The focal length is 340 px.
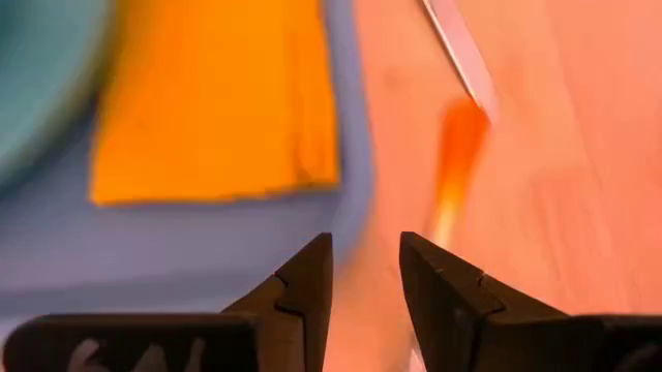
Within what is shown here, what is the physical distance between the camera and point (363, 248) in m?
0.164

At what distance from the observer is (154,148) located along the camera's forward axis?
16.7 centimetres

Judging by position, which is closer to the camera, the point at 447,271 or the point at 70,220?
the point at 447,271

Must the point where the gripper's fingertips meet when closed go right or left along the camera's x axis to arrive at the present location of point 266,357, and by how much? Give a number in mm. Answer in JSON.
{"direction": "left", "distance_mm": 18}

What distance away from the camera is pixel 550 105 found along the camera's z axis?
0.172 m

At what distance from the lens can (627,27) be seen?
0.583ft

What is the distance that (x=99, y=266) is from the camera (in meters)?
0.171

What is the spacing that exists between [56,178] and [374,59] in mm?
188

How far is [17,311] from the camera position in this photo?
16.3cm

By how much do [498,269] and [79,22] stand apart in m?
0.257

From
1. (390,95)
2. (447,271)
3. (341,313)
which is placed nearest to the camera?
(447,271)

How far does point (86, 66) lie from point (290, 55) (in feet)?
0.352

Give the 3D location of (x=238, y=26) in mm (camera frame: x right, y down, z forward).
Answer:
(-51, -87, 179)

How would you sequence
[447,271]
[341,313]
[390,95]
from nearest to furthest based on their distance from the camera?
[447,271]
[341,313]
[390,95]

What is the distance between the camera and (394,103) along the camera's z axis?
17.9 centimetres

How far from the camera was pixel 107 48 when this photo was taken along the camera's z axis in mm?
178

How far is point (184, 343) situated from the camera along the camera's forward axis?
0.034 m

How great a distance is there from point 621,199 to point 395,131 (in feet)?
0.371

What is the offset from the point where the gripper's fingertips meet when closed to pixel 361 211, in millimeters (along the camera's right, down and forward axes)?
(4, -7, 55)

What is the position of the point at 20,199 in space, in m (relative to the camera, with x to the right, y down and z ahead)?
(-0.171, 0.006, 0.181)

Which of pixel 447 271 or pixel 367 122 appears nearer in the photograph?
pixel 447 271

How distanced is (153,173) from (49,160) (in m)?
0.072

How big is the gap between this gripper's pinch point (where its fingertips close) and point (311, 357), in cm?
4.7

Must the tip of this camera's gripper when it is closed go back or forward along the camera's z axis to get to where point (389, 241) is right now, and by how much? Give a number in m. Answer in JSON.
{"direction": "forward", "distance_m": 0.055}

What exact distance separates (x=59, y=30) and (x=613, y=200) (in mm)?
304

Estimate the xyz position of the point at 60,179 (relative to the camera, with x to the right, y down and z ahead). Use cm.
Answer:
(-14.9, -0.5, 18.1)
